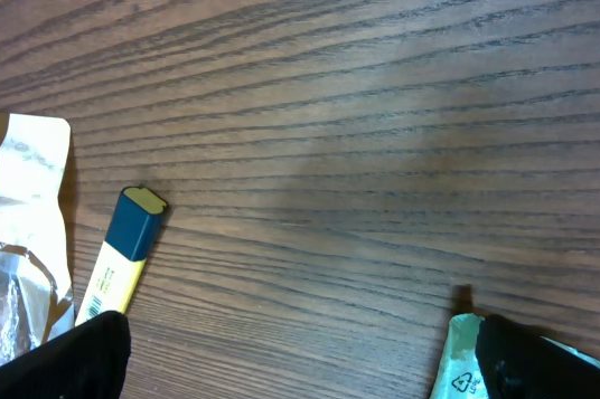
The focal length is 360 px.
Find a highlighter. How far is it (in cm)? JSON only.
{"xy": [141, 207], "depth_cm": 18.2}
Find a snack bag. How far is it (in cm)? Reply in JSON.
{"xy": [9, 146], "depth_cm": 20.6}
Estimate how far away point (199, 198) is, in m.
0.19
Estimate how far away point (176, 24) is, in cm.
16.5
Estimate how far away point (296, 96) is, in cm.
15.6
